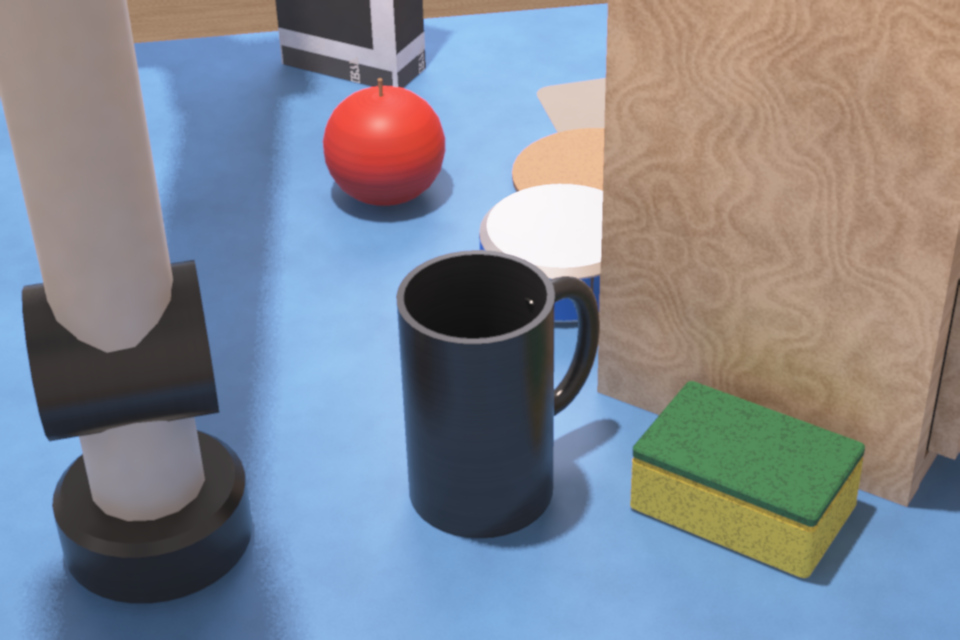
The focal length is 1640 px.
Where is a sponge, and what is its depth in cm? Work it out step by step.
Location: (746, 477)
Opposite edges: (643, 434), (848, 516)
Apparent size = sqrt((848 - 643)**2 + (516 - 434)**2) = 221 px
Actual size ~ 9.4 cm
Distance = focal length * actual size / apparent size = 1640 * 9.4 / 221 = 69.8 cm
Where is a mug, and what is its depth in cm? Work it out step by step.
Location: (485, 387)
Opposite edges: (494, 251), (512, 532)
Apparent size = sqrt((512 - 494)**2 + (532 - 251)**2) = 282 px
Actual size ~ 12.2 cm
Distance = focal length * actual size / apparent size = 1640 * 12.2 / 282 = 71.0 cm
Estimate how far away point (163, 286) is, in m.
0.621
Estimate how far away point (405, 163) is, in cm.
88.7
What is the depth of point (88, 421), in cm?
63.1
